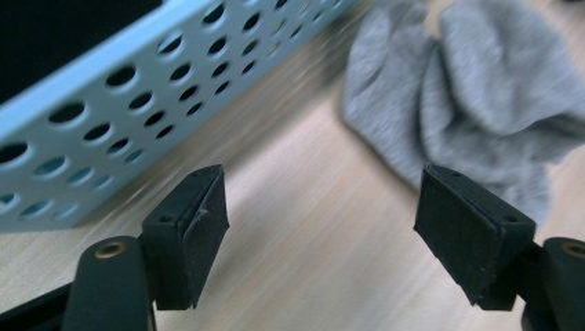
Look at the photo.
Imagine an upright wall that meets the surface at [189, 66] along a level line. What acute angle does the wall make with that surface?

6°

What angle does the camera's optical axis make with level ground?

75°

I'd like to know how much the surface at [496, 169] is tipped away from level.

21°

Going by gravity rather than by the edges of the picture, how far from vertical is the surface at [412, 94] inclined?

83°

